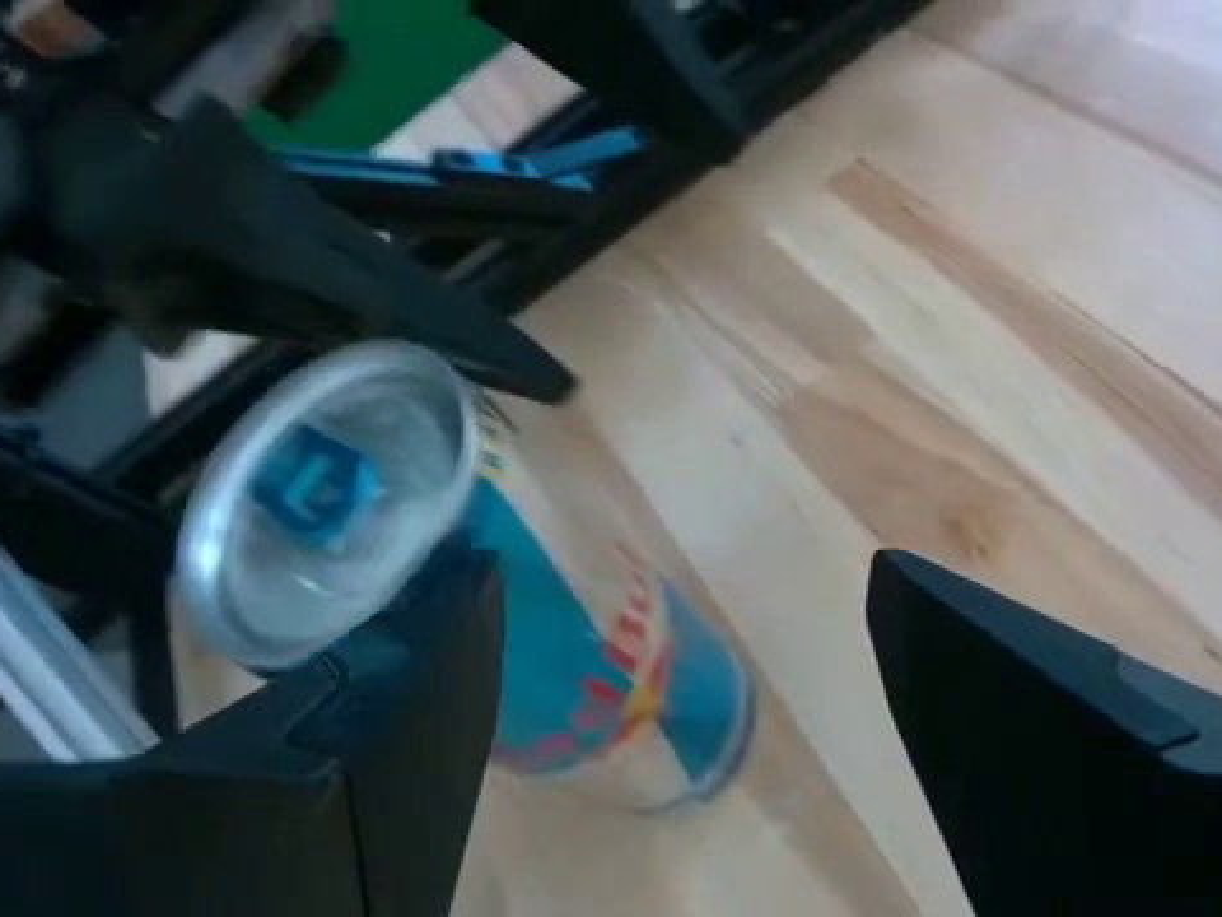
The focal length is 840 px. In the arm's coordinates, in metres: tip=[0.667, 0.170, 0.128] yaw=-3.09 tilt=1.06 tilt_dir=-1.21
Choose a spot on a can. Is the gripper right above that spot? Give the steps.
Can: pixel (365, 469)
Spot straight below the gripper: (909, 793)
Offset right in the picture: about -0.045 m
Offset up in the picture: about 0.021 m
Picture right, in the arm's axes = (cos(yaw), sin(yaw)) = (cos(-3.09), sin(-3.09)) = (-0.999, -0.052)
Picture up, in the arm's axes = (-sin(yaw), cos(yaw)) = (0.052, -0.999)
Move = offset right * picture right + offset up * picture up = -0.045 * (-0.999, -0.052) + 0.021 * (0.052, -0.999) = (0.046, -0.019) m
Goal = tip + move = (0.667, 0.170) + (0.046, -0.019) = (0.713, 0.151) m
Length of the move = sqrt(0.046^2 + (-0.019)^2) = 0.050 m
Lined up (within 0.02 m)? 0.050 >= 0.02, so no
